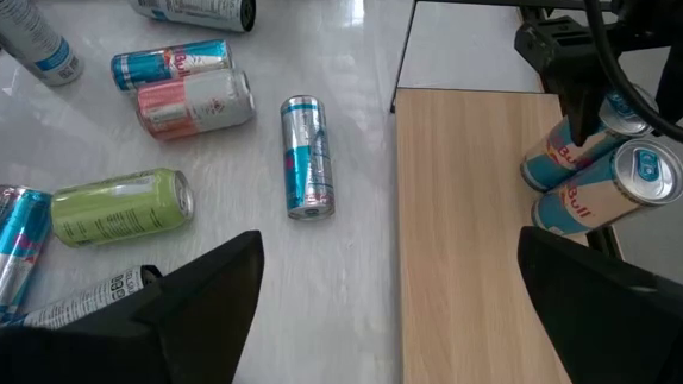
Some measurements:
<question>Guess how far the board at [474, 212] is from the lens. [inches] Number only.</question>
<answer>15.8</answer>
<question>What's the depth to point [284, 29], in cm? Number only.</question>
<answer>54.0</answer>
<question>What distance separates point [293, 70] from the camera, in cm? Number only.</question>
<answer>51.6</answer>
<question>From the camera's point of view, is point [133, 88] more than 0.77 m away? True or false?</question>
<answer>False</answer>
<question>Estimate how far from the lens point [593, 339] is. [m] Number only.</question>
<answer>0.078</answer>
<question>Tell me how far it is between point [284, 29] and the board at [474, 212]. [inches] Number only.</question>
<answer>14.2</answer>
